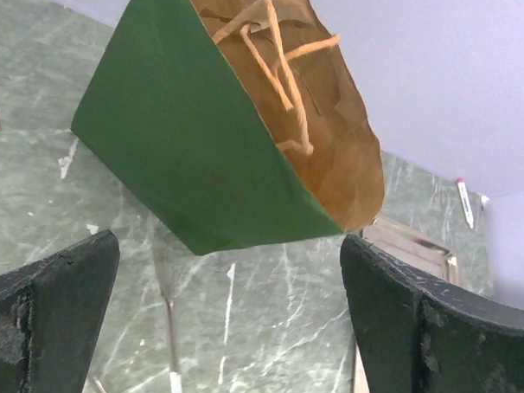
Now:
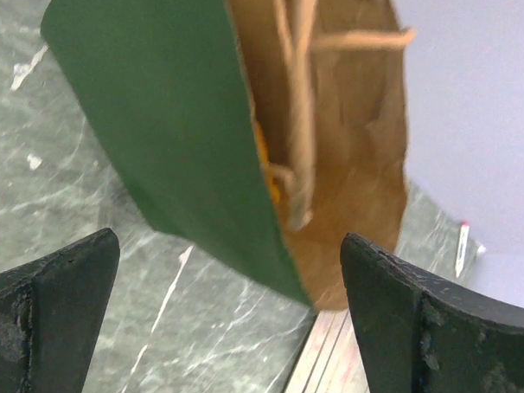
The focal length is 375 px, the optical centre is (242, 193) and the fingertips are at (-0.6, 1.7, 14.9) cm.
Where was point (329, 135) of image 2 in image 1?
[317, 127]
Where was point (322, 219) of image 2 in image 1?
[326, 187]
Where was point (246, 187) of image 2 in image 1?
[270, 165]
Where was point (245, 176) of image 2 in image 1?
[266, 156]
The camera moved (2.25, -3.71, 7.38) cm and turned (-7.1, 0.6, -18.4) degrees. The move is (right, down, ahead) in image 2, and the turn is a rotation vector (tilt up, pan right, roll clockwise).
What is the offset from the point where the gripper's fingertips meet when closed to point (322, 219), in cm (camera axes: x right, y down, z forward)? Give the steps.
Match in image 1: (326, 187)
Lens distortion: small
With the camera's turn undone = (326, 187) rotated by (7.1, -0.6, 18.4) degrees = (327, 167)
Disparity in y = 167 - 219 = -52 px
Pixels from centre = 167 - 193 = -26 px
Depth = (focal length * move down - pixels from centre * move ahead) / disparity = (375 * (-3.71) - (-26) * 7.38) / (-52) = (-1391.25 - (-191.88)) / (-52) = -1199.37 / (-52) = 23.1 cm
Right of the camera = (x - centre x) * depth / focal length = (322 - 242) * 23.1 / 375 = 4.9 cm
Down from the camera = (y - centre y) * depth / focal length = (219 - 193) * 23.1 / 375 = 1.6 cm
From the fingertips = (right, down, depth) - fingertips = (4.9, 1.6, 23.1) - (-0.6, 1.7, 14.9) = (5.5, -0.1, 8.2) cm
Between the fingers? no
